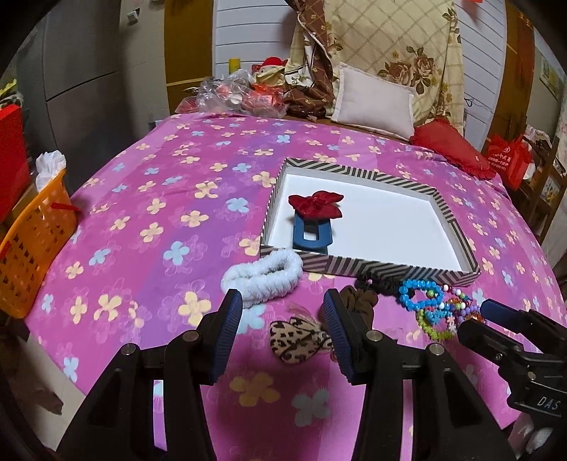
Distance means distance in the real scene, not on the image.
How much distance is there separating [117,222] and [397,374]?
0.422 meters

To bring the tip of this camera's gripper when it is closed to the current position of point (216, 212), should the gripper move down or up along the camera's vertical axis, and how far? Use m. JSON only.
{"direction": "up", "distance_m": 0.076}

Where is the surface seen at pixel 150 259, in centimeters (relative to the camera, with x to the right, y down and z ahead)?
(-18.4, 2.9, 26.1)

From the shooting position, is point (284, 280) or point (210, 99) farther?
point (210, 99)

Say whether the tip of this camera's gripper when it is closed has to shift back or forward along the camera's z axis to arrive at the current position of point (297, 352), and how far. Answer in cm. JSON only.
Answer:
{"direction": "forward", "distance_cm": 3.5}

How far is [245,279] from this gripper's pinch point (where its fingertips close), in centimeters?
8.4

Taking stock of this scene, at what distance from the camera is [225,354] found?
80mm

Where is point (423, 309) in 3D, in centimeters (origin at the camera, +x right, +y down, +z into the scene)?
(17.2, 8.7, 21.9)

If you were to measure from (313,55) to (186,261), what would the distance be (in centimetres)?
100.5

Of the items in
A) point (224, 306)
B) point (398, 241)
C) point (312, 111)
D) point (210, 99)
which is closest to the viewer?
point (224, 306)

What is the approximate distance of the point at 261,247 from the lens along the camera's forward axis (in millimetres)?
242

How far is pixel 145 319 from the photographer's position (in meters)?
0.202

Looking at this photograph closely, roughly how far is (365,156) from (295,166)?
21.4 centimetres

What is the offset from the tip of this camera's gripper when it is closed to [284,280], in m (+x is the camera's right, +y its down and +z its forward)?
(0.000, 0.005, 0.078)

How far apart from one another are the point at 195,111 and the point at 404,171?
32.62 inches

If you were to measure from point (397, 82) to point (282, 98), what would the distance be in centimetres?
63.1

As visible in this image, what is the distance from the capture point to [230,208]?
33.9 centimetres

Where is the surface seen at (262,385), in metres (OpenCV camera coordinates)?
(-0.020, 0.138, 0.170)

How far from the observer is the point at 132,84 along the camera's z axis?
3.186ft

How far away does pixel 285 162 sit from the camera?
0.395 metres

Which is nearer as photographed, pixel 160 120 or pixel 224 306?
pixel 224 306

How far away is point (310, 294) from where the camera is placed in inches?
9.66

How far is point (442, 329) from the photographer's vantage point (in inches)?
8.16

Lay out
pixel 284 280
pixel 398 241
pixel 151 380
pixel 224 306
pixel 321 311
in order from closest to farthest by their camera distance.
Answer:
pixel 151 380, pixel 224 306, pixel 284 280, pixel 321 311, pixel 398 241

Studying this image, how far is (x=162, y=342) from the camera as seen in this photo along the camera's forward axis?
188mm

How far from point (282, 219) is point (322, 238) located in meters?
0.082

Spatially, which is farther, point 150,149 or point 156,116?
point 156,116
